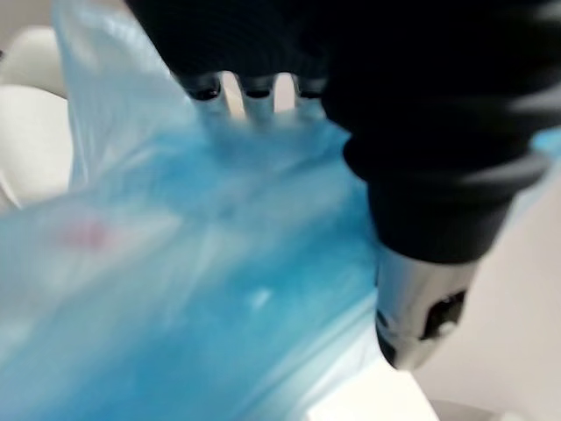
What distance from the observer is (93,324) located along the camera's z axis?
144 millimetres

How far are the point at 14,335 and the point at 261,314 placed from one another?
147mm

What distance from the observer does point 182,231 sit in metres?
0.149

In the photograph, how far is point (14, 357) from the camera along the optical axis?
14.3 cm

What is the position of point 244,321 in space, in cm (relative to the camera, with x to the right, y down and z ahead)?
(-2.3, 5.2, 13.3)

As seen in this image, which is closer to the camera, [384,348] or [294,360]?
[384,348]

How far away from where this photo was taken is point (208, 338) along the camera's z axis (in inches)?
5.28

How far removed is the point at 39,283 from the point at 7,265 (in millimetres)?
36

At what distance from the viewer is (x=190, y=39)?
0.212 ft

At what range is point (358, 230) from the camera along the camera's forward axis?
115 mm

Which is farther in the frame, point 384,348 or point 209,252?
point 209,252

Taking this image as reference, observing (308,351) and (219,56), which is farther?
(308,351)

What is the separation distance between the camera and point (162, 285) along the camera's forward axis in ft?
0.471

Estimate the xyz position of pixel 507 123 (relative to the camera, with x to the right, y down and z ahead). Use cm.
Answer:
(3.6, -1.5, 4.4)

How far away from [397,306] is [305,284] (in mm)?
57

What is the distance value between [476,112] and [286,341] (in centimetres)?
12.9

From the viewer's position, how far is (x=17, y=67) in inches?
22.35

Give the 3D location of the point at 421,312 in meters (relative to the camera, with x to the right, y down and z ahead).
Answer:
(0.035, 0.025, 0.070)

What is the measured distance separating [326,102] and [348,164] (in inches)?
0.59

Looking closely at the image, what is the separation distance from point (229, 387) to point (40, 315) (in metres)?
0.120

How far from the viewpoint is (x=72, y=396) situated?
0.129m
